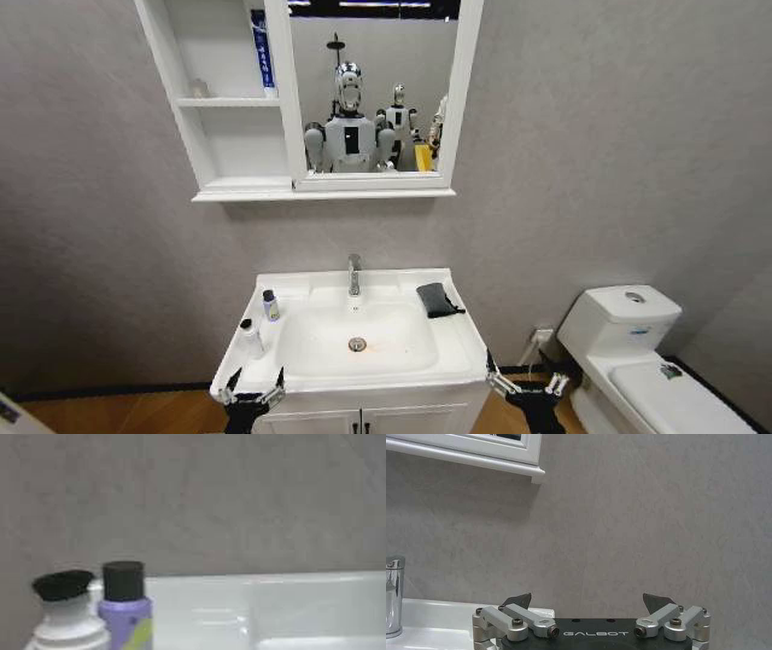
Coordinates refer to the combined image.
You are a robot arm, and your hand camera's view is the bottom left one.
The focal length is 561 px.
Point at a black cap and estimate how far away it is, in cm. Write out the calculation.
Location: (63, 586)
Endpoints: (35, 589), (89, 583)
Span in the image = √((89 - 35)² + (589 - 583)²) = 54 px
Physical span ≈ 2.7 cm
Depth = focal length × physical span / span in the image = 561 × 2.7 / 54 = 28.1 cm
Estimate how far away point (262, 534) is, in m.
0.604
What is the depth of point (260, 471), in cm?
58.6
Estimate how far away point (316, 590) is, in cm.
59.5
